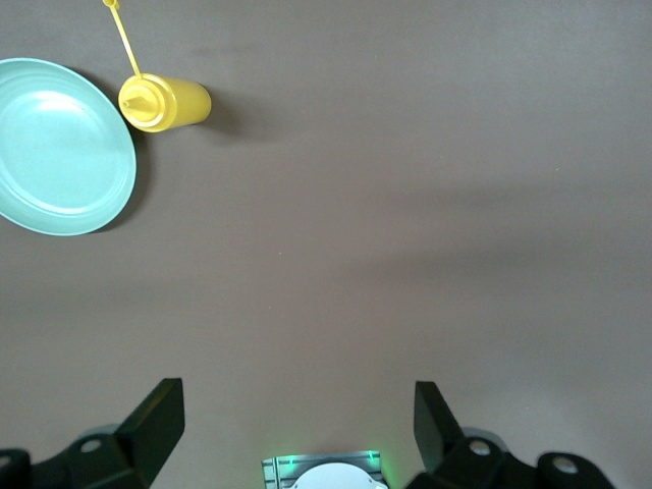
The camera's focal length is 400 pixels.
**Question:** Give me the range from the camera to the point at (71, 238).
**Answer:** 51.1 cm

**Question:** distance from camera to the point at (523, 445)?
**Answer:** 67.1 cm

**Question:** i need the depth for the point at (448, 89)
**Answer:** 47.4 cm

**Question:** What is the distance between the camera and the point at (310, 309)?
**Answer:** 56.3 cm

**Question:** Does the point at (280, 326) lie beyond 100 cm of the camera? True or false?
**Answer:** false

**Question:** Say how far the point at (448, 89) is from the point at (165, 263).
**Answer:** 42.5 cm

